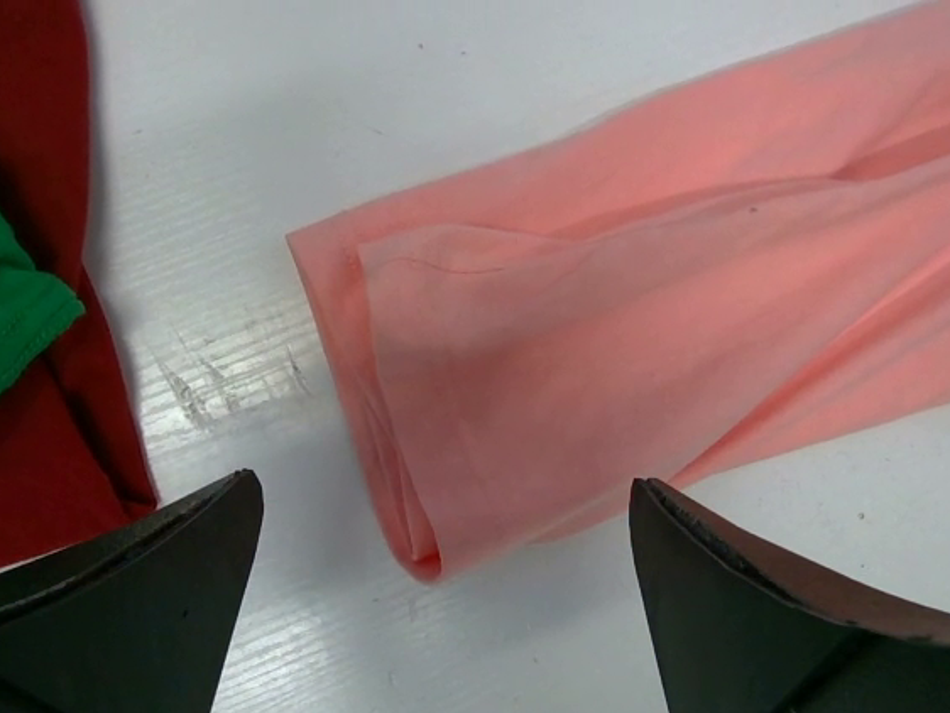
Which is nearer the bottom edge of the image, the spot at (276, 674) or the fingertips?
The spot at (276, 674) is nearer the bottom of the image than the fingertips.
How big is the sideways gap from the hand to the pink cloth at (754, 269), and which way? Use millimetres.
It's 115 millimetres right.
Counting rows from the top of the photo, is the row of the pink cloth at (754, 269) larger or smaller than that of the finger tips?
The row number is smaller for the pink cloth at (754, 269).
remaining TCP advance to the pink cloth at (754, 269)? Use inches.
It's 4.9 inches.
